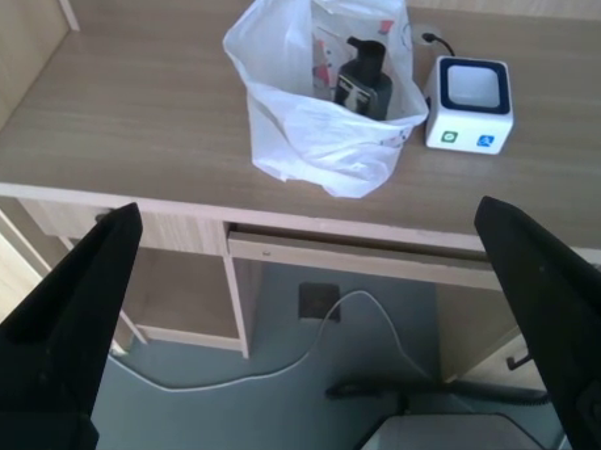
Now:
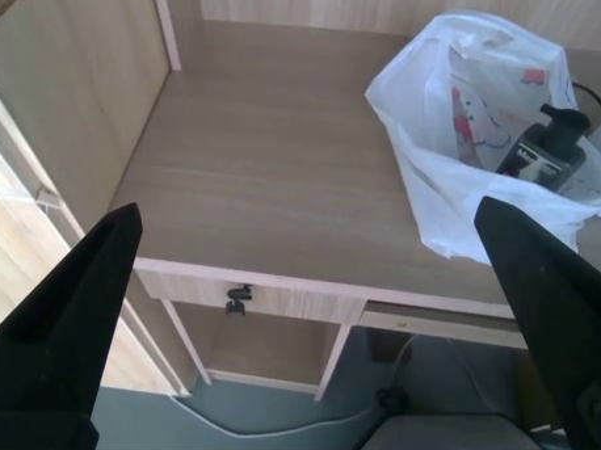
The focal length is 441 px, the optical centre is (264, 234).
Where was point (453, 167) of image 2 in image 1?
[274, 94]
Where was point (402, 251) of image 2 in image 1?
[246, 176]
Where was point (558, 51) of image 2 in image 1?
[400, 2]
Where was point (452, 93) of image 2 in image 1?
[312, 43]
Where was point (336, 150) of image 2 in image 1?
[207, 95]
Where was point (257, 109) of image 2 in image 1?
[143, 63]
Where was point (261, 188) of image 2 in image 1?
[132, 127]
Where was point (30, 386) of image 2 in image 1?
on the gripper
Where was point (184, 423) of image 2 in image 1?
[119, 378]
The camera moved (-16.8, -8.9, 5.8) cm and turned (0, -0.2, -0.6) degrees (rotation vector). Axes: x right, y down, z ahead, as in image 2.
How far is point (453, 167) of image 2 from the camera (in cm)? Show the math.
Same point in image 1: (274, 94)
Lens distortion: small
With the camera's turn undone = (274, 94) rotated by (0, 0.2, 0.6) degrees = (277, 94)
Parallax in x = 277 − 453 = -176 px
Pixels from centre = 277 − 264 = 13 px
Depth = (focal length × move right − pixels from centre × move ahead) ÷ parallax = (441 × (-16.8) − 13 × 5.8) ÷ (-176) = (-7408.8 − 75.4) ÷ (-176) = -7484.2 ÷ (-176) = 42.5 cm
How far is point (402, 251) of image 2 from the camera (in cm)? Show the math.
Same point in image 1: (246, 176)
Lens distortion: small
With the camera's turn undone = (246, 176) rotated by (0, 0.2, 0.6) degrees = (248, 176)
Parallax in x = 248 − 402 = -154 px
Pixels from centre = 248 − 264 = -16 px
Depth = (focal length × move right − pixels from centre × move ahead) ÷ parallax = (441 × (-16.8) − (-16) × 5.8) ÷ (-154) = (-7408.8 − (-92.8)) ÷ (-154) = -7316 ÷ (-154) = 47.5 cm
